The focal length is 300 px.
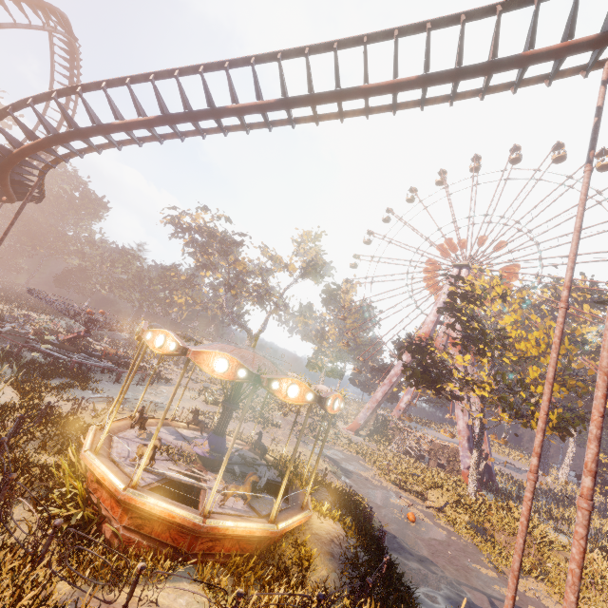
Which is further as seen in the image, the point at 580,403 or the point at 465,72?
the point at 580,403

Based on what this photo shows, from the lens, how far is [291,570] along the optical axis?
27.4ft

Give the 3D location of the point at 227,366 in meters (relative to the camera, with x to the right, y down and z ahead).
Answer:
(-1.96, 1.60, 7.80)

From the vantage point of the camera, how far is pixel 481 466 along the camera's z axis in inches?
1436

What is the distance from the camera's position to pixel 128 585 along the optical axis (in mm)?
6367

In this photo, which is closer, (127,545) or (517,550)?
(517,550)

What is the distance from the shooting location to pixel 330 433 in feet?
112

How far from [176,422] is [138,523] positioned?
21.8 ft

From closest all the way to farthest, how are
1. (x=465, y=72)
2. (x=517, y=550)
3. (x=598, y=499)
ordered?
(x=517, y=550), (x=465, y=72), (x=598, y=499)

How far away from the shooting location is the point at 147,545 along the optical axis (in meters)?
7.34

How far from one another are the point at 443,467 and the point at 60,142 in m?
47.1

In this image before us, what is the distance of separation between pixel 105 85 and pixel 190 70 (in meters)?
3.13

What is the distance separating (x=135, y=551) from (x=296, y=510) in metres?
4.49

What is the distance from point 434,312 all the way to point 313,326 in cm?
4008

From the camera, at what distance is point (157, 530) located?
741 centimetres

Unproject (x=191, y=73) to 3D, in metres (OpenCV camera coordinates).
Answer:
(-3.88, -7.93, 10.47)

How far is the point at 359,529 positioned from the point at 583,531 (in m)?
9.22

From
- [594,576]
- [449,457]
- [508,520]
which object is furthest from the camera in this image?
[449,457]

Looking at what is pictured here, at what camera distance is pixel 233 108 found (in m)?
10.5

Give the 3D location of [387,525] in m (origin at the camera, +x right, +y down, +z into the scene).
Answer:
(4.20, 11.20, 15.35)

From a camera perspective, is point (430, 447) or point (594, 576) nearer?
point (594, 576)

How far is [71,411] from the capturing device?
14328mm

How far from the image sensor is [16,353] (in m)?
19.0
